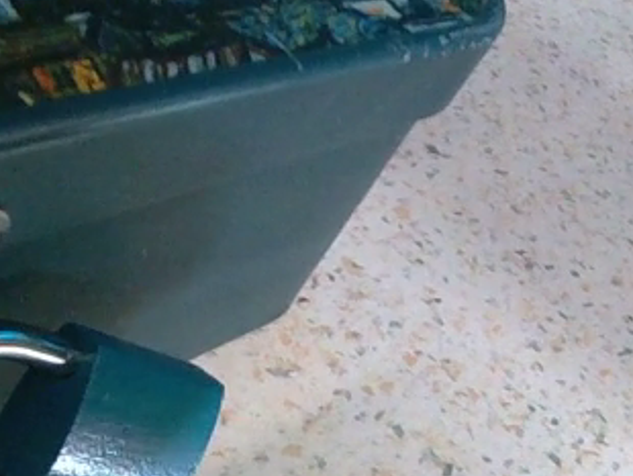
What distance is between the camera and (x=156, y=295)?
0.362 feet

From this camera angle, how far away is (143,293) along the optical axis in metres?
0.107

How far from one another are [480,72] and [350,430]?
13.4 centimetres

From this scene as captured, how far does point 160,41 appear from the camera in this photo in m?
0.072

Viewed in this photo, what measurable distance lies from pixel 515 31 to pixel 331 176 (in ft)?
0.586

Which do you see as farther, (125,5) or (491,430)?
(491,430)

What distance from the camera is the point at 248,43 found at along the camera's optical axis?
77 millimetres

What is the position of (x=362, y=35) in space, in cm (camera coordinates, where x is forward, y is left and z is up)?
(8.5, -0.5, 2.2)

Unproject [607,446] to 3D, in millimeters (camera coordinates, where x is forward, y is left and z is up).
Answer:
(169, -62, -44)

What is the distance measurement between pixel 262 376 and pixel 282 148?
69 mm

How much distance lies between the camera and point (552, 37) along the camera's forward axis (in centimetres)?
27.3

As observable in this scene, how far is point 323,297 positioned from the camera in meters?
0.162

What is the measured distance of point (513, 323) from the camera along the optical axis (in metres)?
0.179

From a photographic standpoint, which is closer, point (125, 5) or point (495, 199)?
point (125, 5)

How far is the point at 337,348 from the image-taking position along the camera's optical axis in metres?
0.156

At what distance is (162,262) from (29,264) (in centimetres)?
2.1

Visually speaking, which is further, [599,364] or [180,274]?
[599,364]

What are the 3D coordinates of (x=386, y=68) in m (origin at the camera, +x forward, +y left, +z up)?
(0.087, -0.008, 0.018)

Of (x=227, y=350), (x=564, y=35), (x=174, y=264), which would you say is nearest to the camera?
(x=174, y=264)

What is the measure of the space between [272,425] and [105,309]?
0.047m

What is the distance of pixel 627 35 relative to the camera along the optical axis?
29.9cm

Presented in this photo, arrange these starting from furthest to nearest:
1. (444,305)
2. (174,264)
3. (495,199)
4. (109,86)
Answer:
(495,199) → (444,305) → (174,264) → (109,86)

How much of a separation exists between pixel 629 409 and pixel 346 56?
5.14 inches
